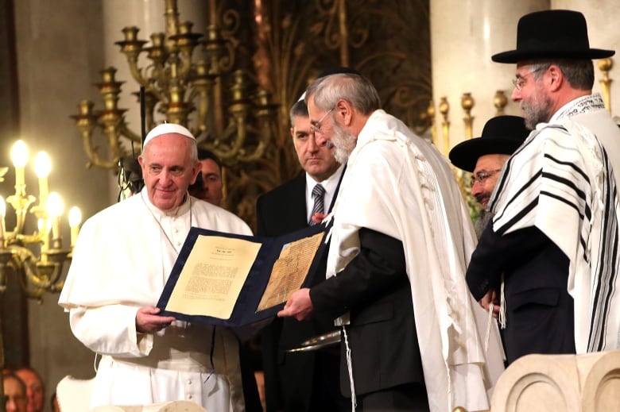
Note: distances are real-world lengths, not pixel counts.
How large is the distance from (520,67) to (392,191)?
0.72 metres

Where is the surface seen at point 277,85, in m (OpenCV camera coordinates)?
(-0.28, -1.06, 18.18)

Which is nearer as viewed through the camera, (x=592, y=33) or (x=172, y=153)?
(x=172, y=153)

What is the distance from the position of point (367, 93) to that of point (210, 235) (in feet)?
2.79

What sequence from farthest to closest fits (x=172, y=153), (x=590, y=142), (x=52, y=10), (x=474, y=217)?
(x=52, y=10) > (x=474, y=217) > (x=172, y=153) > (x=590, y=142)

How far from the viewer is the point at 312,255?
7.84 meters

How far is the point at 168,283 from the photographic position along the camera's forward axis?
318 inches

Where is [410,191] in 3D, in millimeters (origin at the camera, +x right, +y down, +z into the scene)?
(374, -53, 7703)

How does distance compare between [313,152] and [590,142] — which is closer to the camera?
[590,142]

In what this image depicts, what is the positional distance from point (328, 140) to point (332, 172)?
1726mm

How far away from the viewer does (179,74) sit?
547 inches

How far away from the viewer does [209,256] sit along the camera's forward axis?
26.9ft

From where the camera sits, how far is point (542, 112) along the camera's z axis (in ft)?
23.5

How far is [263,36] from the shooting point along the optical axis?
1838 cm

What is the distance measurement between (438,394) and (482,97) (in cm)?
661

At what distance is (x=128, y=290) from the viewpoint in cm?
848

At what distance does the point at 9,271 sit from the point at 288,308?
334 inches

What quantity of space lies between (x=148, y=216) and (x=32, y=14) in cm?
846

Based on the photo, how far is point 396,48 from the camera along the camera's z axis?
17.7 m

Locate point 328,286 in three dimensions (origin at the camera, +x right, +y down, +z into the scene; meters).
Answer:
(0.07, 0.29, 7.58)

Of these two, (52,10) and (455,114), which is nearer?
(455,114)

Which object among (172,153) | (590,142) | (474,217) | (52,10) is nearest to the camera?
(590,142)

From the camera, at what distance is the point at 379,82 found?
58.3 feet
